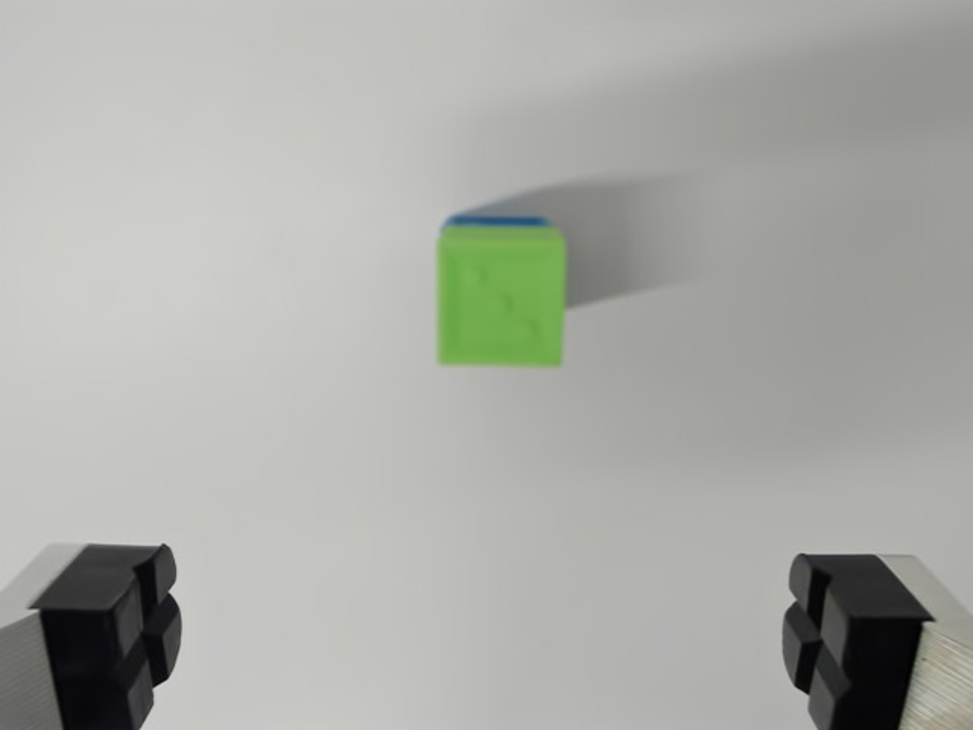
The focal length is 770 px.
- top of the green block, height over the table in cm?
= 10.5
